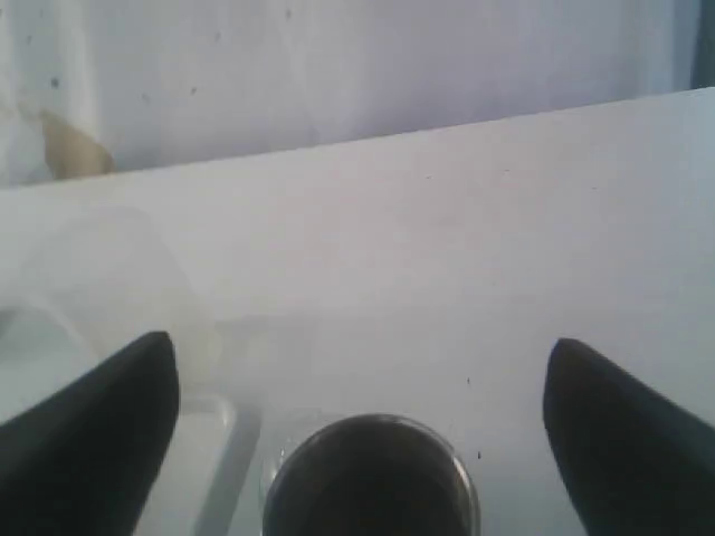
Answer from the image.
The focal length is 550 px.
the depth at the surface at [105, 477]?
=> roughly 9.0 centimeters
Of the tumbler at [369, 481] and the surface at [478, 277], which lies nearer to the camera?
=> the tumbler at [369, 481]
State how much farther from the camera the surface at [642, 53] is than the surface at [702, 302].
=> roughly 27.0 centimeters
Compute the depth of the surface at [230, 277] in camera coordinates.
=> roughly 57.0 centimeters
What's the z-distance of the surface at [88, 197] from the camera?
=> roughly 78.6 centimeters
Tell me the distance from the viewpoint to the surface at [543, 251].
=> roughly 50.3 centimeters
